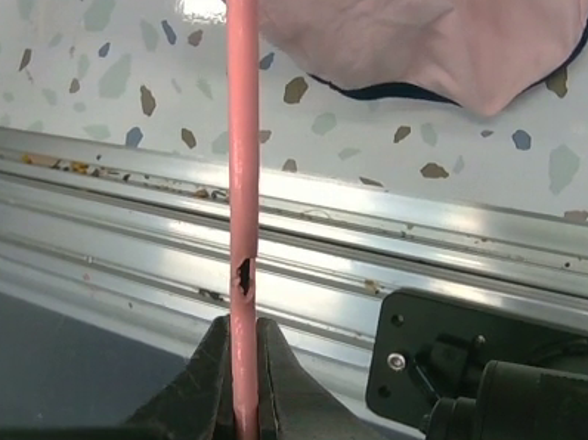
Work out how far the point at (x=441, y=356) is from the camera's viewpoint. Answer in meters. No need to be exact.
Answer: 0.30
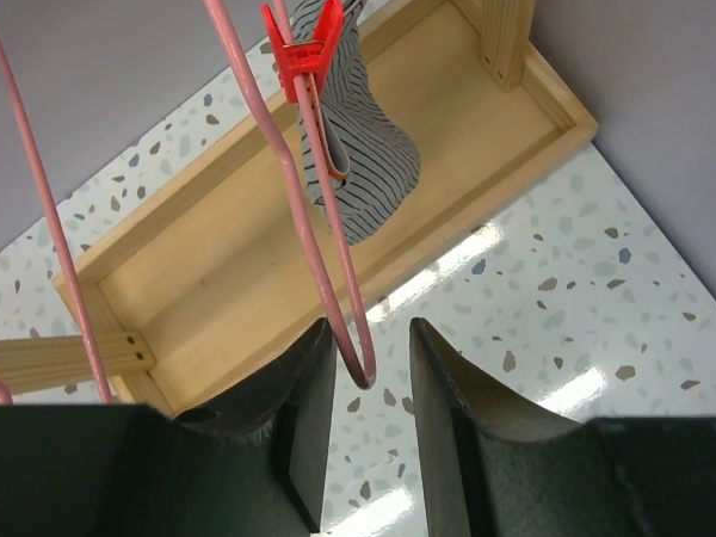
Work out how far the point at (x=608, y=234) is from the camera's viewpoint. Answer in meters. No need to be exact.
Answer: 0.47
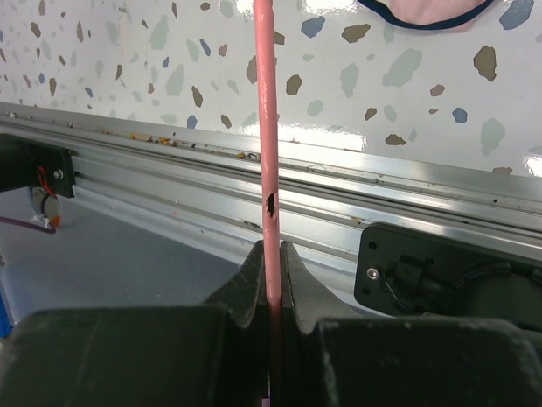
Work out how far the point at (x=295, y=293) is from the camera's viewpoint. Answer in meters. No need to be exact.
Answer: 0.09
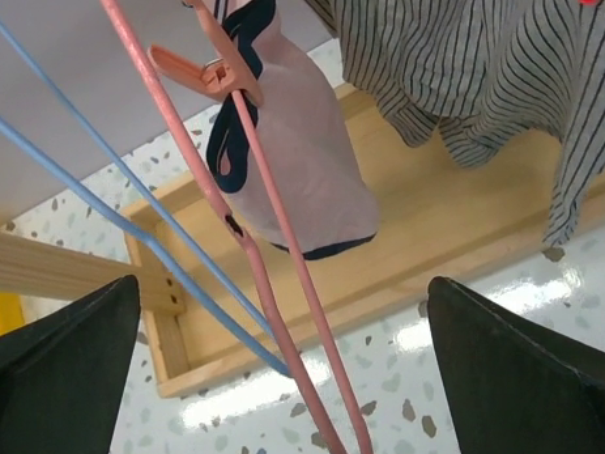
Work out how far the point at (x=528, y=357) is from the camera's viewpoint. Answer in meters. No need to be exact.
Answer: 0.09
